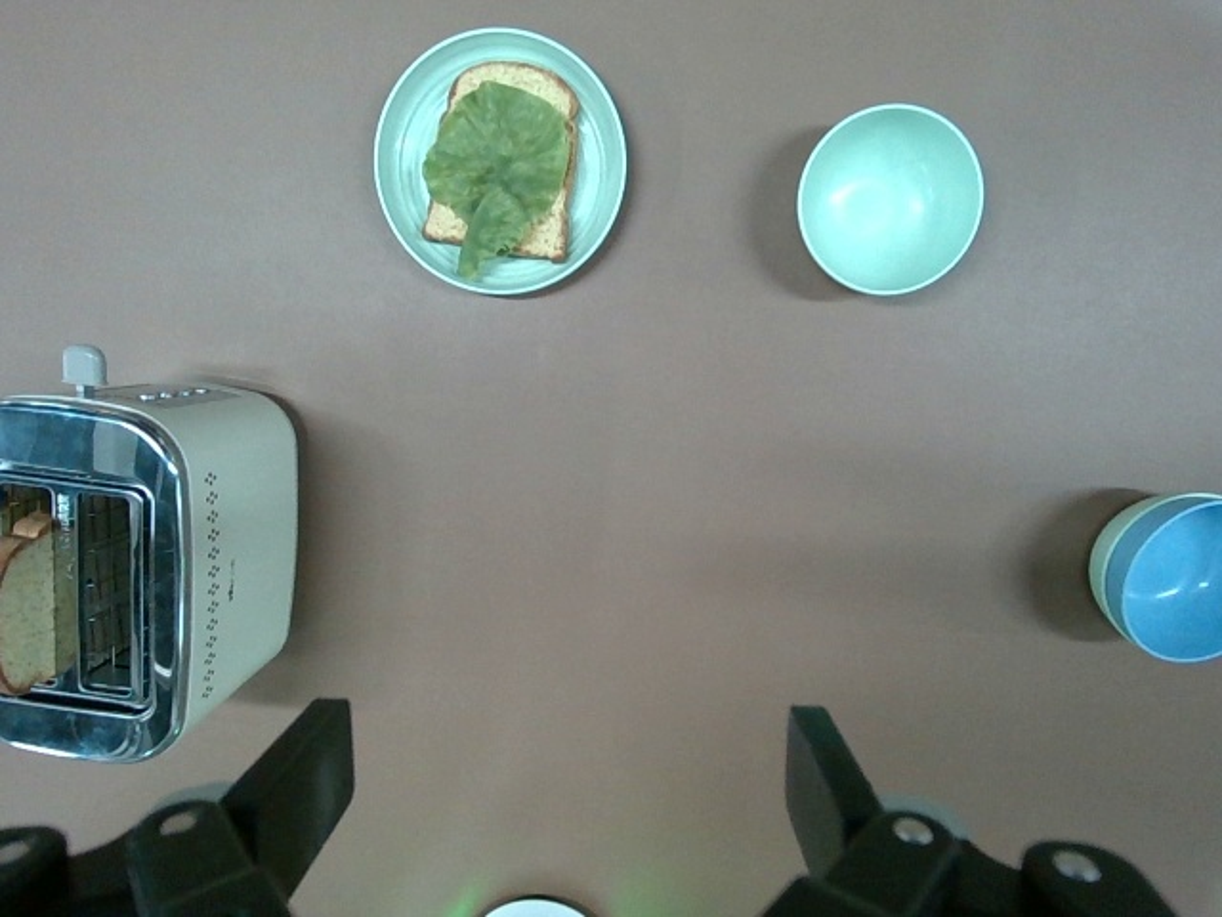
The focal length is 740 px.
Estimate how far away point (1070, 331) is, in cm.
60.0
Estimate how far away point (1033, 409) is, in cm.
61.2
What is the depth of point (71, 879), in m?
0.100
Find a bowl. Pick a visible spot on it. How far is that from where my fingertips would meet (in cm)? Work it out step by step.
Where the fingertips would meet: at (570, 746), depth ≈ 16.4 cm
Bowl: at (892, 180), depth ≈ 57.6 cm
Ahead = object depth - fingertip depth = 57.6 - 16.4 = 41.2 cm
Right of the fingertips ≈ 22.6 cm
Down from the fingertips ≈ -28.6 cm
Total distance = √(ahead² + right² + down²) = √(41.2² + 22.6² + (-28.6)²) = 55.0 cm
